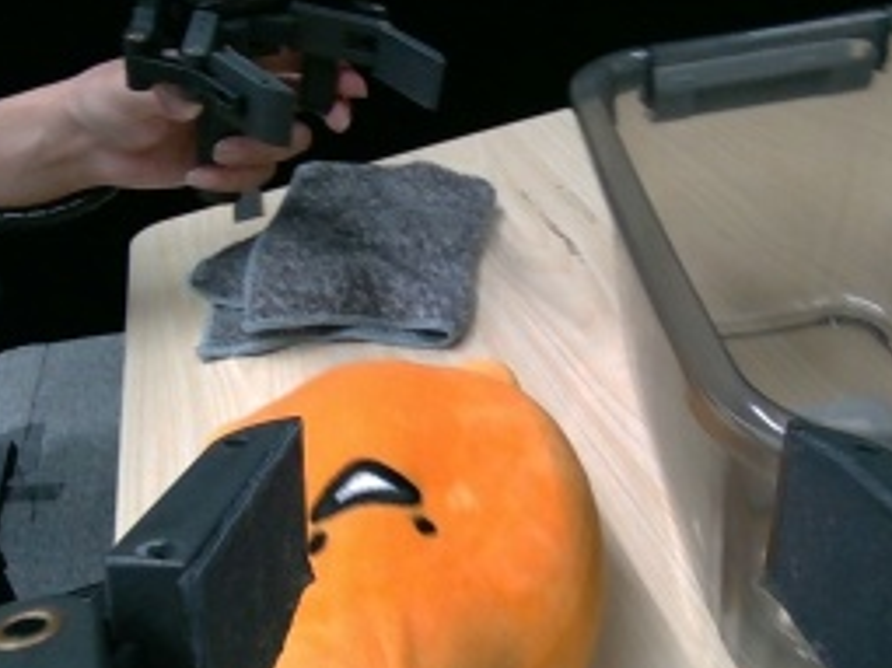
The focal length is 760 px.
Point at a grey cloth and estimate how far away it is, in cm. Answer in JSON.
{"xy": [355, 271], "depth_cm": 40.0}
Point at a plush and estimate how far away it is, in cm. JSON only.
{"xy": [435, 655], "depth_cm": 16.1}
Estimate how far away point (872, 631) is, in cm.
7.9
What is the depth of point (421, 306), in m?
0.389
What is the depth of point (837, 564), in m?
0.086
